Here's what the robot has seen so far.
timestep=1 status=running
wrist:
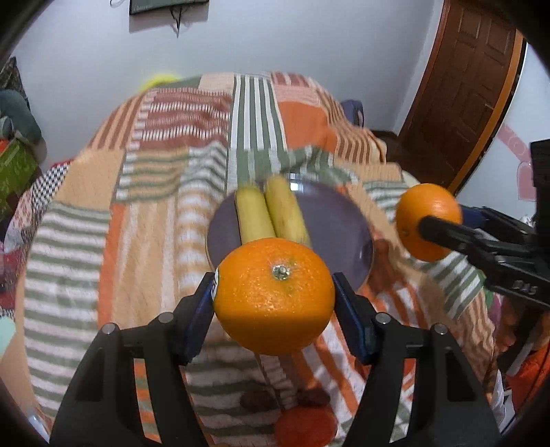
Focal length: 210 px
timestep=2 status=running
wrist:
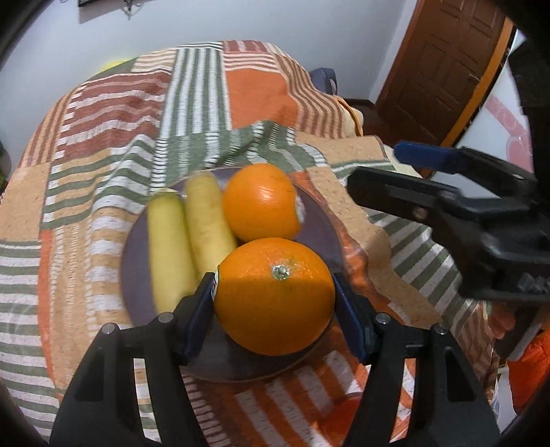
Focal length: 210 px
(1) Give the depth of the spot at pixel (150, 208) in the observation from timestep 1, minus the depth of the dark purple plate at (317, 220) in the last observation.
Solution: 6.8 cm.
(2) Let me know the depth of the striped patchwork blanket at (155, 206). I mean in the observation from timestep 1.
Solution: ~26.0 cm.
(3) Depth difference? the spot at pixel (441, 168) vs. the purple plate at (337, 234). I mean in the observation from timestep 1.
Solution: ~122.9 cm.
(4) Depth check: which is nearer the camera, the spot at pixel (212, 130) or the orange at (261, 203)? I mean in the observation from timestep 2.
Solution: The orange at (261, 203).
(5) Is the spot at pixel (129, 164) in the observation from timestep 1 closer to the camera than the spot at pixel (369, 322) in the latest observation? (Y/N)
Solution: N.
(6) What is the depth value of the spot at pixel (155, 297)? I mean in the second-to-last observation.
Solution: ~18.8 cm.
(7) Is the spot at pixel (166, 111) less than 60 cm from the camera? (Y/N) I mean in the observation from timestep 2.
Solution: Y.
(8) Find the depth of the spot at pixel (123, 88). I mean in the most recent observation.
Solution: ~22.8 cm.
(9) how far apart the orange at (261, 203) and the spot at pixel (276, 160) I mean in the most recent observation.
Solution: ~12.5 cm.
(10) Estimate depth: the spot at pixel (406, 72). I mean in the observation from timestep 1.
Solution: ~130.1 cm.
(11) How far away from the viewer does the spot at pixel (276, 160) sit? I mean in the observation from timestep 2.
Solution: ~24.9 cm.
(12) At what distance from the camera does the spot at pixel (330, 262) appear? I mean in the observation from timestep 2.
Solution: ~16.9 cm.
